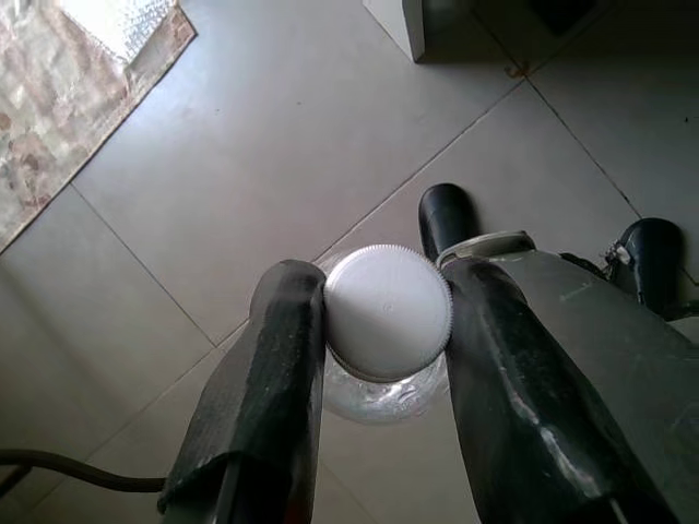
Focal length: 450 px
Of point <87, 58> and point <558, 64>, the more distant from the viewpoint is point <87, 58>.
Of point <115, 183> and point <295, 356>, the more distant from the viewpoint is point <115, 183>.
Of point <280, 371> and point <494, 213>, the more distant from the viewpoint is point <494, 213>.
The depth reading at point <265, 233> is 64 centimeters.
